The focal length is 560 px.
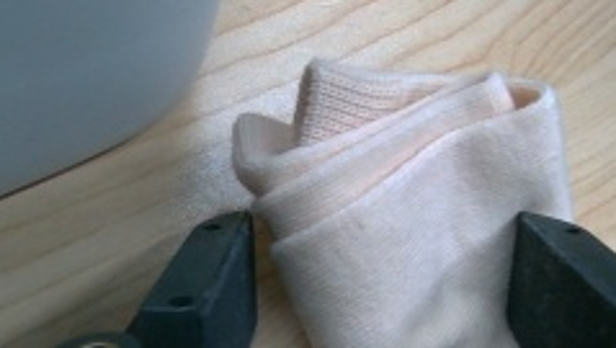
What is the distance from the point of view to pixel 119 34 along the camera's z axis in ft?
0.28

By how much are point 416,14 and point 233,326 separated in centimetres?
11.1

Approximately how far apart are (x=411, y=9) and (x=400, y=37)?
0.01 meters

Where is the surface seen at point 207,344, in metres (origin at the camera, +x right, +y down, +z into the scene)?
(-0.012, 0.021, 0.067)

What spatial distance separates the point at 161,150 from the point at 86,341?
5.8cm

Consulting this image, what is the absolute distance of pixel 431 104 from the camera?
0.10 m

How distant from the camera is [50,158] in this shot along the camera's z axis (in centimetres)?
10.2

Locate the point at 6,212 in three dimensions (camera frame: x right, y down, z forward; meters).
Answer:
(-0.056, 0.007, 0.105)

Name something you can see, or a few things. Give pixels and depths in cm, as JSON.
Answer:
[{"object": "folded cream sock", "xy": [421, 290], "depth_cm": 8.8}]

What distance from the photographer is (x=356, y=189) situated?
0.09 metres

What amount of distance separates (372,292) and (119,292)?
1.90 inches

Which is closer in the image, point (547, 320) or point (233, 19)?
point (547, 320)

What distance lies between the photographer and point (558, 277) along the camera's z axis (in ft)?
0.26

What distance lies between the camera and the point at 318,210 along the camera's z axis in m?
0.09

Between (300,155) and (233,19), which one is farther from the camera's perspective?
(233,19)

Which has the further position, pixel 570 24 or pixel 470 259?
pixel 570 24

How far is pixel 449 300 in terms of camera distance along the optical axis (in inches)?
3.55

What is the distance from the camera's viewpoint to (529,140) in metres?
0.10
